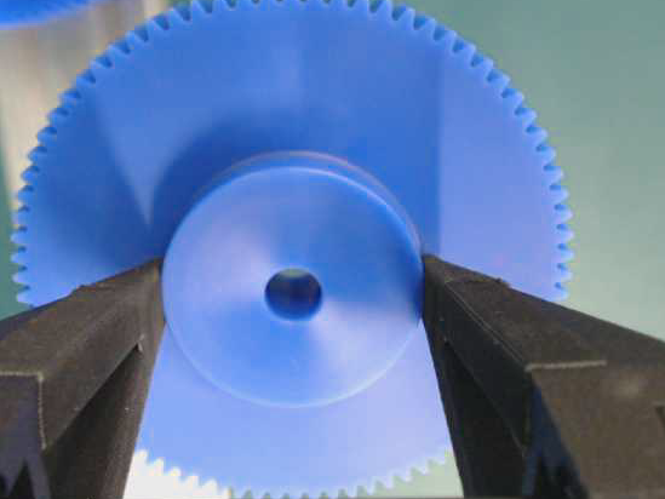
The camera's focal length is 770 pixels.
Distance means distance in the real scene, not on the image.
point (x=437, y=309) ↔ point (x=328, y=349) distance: 1.1 inches
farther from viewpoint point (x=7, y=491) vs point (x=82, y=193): Point (x=82, y=193)
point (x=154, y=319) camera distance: 6.0 inches
